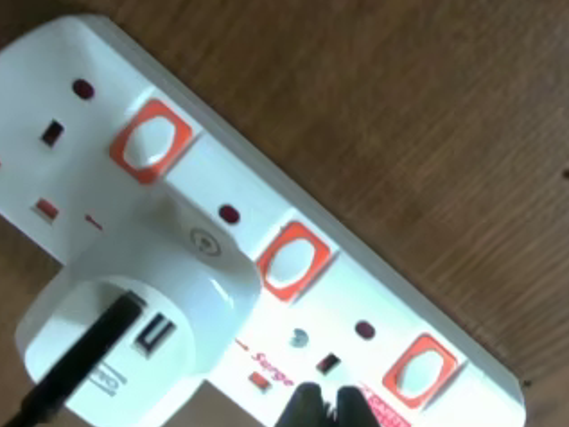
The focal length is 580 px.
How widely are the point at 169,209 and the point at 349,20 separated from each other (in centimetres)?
8.0

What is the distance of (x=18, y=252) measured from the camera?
234mm

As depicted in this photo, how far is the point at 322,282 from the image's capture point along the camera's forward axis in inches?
7.09

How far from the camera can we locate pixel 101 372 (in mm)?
166

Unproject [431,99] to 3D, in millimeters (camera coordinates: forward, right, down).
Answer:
(181, 47, -36)

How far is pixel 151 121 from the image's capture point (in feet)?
0.57

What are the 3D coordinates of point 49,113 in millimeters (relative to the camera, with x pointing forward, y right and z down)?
(180, -70, -30)

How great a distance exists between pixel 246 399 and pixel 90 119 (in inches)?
4.10

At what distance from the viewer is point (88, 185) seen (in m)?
0.18

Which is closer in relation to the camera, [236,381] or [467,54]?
[467,54]

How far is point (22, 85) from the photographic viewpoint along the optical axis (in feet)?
0.59

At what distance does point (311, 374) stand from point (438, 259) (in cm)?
5.8

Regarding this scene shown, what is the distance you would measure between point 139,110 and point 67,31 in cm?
3.0

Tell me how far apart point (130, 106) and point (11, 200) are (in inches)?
2.02

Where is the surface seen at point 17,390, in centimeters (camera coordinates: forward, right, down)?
(25.8, -11.3, 7.5)

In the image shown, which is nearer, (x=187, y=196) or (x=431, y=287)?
(x=187, y=196)

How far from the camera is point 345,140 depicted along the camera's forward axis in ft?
0.63

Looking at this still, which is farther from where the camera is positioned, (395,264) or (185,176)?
(395,264)

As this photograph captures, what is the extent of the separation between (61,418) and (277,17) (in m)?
0.19

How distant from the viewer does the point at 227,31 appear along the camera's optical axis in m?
0.19

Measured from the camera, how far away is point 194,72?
0.19 metres
